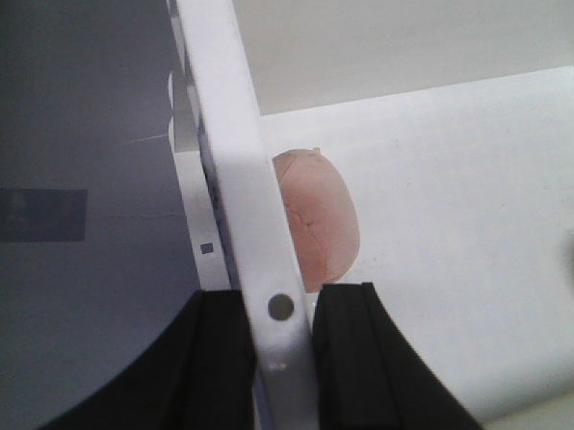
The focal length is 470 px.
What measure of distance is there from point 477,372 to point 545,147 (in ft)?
0.665

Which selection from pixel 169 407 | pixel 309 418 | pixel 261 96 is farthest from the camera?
pixel 261 96

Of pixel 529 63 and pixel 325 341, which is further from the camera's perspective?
pixel 529 63

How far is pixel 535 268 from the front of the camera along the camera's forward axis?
0.397m

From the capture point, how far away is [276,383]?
100 millimetres

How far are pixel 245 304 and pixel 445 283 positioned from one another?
0.308 m

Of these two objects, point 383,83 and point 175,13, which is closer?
point 175,13

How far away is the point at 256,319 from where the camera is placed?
9.9 centimetres

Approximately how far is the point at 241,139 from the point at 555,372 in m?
0.376

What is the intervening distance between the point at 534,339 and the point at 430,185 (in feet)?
0.469

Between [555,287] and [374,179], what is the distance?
17.2 cm

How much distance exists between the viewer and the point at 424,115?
398mm

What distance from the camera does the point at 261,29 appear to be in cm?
24.5

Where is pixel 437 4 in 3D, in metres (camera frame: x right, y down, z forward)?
(0.088, -0.123, 0.280)

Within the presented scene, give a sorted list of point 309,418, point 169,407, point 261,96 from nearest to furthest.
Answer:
point 169,407 < point 309,418 < point 261,96

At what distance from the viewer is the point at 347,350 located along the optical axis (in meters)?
0.086

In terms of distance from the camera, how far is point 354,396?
0.076 meters

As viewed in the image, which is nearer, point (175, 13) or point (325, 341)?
point (325, 341)

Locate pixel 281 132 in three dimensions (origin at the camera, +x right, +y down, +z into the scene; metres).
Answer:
(-0.004, -0.064, 0.368)

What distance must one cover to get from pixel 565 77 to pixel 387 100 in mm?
176

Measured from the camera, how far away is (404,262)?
37.2cm

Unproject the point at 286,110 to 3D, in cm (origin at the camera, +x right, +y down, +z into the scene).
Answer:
(-0.1, -8.1, 36.8)

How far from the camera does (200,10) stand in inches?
4.45
